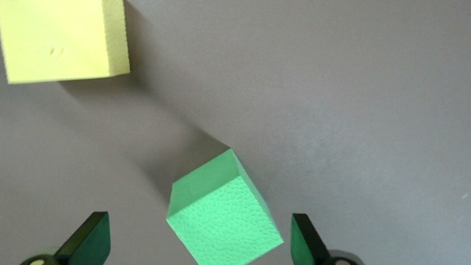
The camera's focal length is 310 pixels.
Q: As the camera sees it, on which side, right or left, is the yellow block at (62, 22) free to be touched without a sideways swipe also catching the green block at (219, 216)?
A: Left.
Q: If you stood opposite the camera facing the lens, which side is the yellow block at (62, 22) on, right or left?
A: Right.
